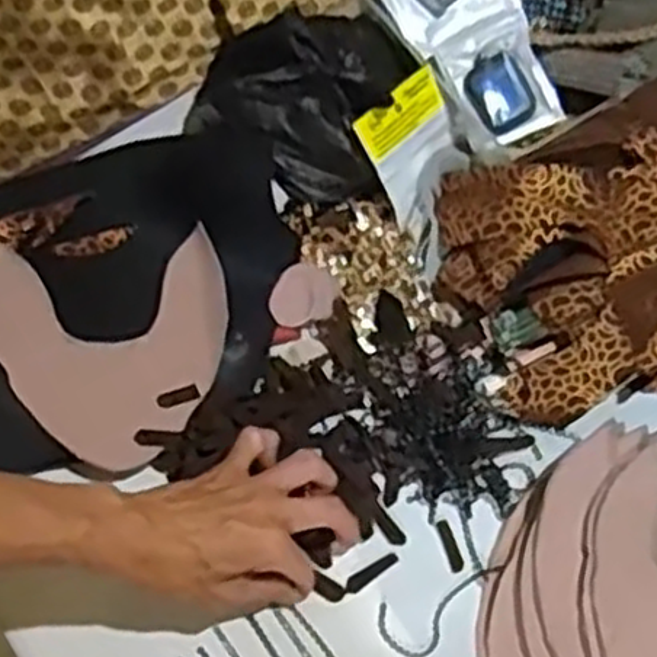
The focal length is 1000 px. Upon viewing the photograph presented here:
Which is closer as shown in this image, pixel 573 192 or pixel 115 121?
pixel 573 192

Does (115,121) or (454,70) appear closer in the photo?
(454,70)

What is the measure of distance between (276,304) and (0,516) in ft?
0.967

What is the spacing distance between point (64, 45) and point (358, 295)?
31.1cm

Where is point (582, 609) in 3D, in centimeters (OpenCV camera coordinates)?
(16.6, 18.4, 63.1)

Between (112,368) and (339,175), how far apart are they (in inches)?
8.13

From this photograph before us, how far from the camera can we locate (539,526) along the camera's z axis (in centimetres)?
65.9

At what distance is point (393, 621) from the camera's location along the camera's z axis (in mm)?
652

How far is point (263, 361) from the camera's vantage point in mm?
708

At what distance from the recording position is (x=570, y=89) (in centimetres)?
75.9

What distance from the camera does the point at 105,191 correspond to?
747 millimetres

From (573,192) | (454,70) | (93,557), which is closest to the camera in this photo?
(93,557)

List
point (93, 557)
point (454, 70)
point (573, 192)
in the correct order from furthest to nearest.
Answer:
point (454, 70), point (573, 192), point (93, 557)

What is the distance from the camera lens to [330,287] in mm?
728

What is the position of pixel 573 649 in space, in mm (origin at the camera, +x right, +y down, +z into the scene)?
(160, 208, 622)

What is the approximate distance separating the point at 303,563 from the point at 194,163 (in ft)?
0.978

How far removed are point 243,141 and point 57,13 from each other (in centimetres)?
19.2

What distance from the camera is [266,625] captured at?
0.649 meters

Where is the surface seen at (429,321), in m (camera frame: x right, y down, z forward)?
(0.070, -0.002, 0.708)

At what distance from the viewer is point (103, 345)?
702 mm

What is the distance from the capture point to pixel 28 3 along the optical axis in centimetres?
77.4

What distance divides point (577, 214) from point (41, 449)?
1.292 ft

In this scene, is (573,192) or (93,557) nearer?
(93,557)
